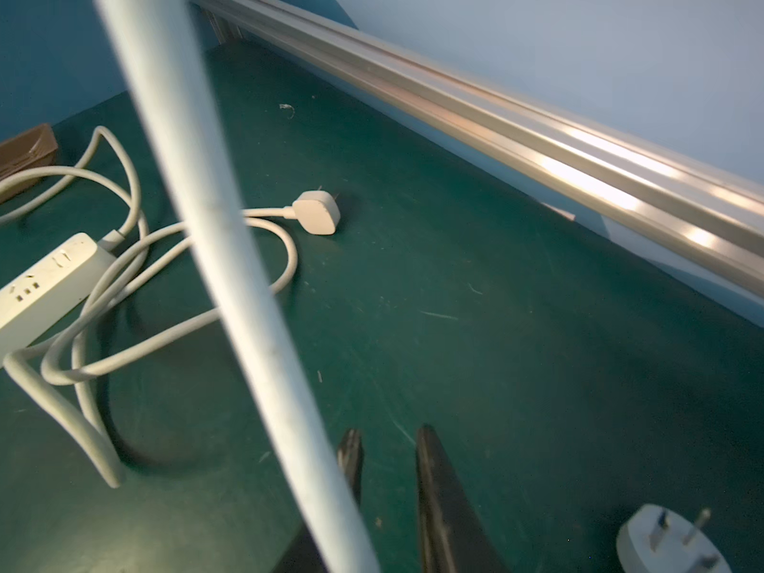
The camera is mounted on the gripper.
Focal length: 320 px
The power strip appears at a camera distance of 25.4 centimeters.
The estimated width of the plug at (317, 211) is 4.0 centimeters.
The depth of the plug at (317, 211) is 27.0 centimeters.
